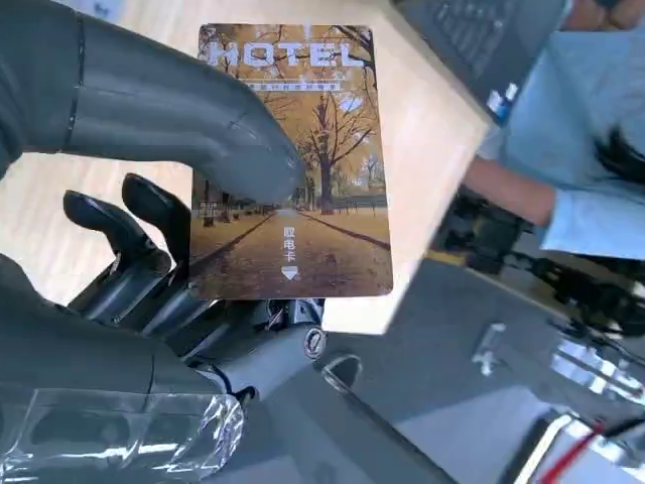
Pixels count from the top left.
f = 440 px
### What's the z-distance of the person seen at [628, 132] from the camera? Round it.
About 27 in

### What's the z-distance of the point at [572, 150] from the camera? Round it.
About 30 in

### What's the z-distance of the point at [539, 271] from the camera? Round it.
About 77 in

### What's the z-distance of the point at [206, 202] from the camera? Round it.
About 5 in

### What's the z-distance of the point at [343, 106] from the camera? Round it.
About 5 in

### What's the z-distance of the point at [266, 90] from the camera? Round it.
About 5 in

